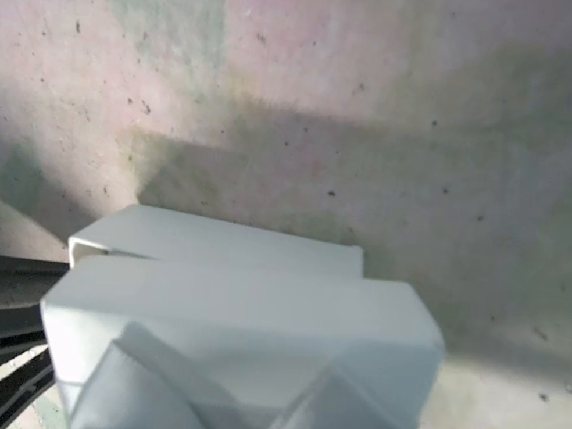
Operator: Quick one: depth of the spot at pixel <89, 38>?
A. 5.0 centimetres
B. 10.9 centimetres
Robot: B
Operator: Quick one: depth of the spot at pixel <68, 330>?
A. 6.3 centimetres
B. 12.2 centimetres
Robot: A
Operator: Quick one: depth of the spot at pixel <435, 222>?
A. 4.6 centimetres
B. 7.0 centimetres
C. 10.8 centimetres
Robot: C
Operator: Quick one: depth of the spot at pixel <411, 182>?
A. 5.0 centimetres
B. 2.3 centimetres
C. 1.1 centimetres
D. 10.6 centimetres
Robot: D
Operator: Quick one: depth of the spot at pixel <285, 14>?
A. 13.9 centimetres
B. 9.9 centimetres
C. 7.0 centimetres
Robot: B
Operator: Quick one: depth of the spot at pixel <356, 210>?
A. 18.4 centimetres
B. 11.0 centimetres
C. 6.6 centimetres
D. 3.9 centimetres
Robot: B
